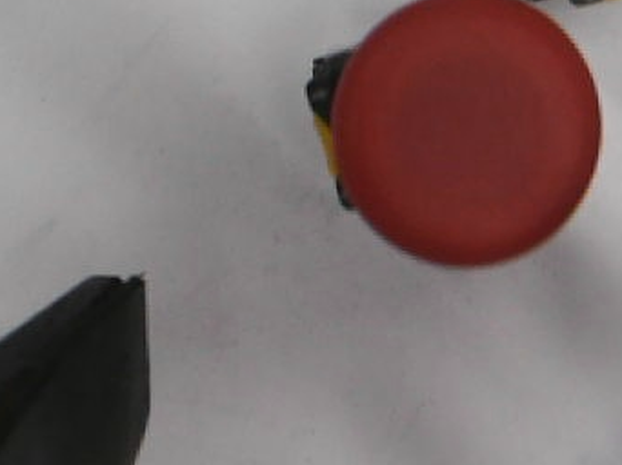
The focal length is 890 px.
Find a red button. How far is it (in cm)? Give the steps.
Location: (464, 106)
Endpoints: (333, 128), (599, 128)
Size in pixels = 599 - 333 = 266 px
True size ≈ 3.8 cm
Depth = focal length · true size / size in pixels = 890 · 3.8 / 266 = 12.7 cm
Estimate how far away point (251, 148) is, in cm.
19.7
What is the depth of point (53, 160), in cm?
19.3
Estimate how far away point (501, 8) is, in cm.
12.5
